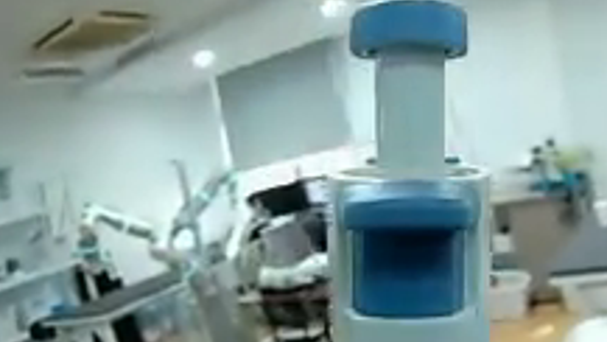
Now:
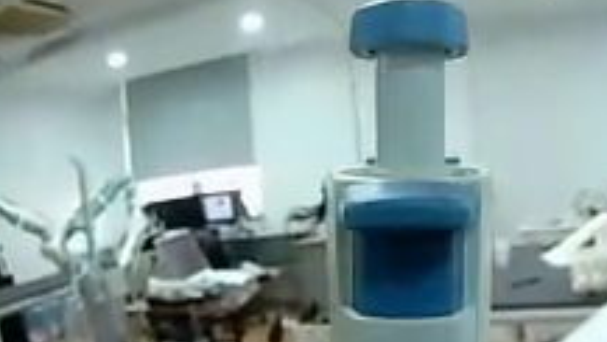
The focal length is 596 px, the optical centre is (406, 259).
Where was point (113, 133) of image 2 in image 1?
[209, 129]
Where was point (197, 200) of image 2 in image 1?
[300, 185]
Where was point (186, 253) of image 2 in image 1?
[292, 240]
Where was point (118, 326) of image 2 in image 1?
[232, 317]
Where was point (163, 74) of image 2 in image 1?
[252, 66]
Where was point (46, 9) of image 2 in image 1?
[124, 19]
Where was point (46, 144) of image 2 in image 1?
[143, 148]
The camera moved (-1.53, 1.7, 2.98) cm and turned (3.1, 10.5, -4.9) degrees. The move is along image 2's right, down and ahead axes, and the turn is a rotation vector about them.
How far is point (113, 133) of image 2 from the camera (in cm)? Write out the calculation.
Same point in image 1: (209, 129)
Lens distortion: too large to triangulate
Depth by eye: about 588.8 cm
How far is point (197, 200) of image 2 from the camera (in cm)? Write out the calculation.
Same point in image 1: (300, 185)
Lens distortion: too large to triangulate
Depth by eye: about 560.3 cm
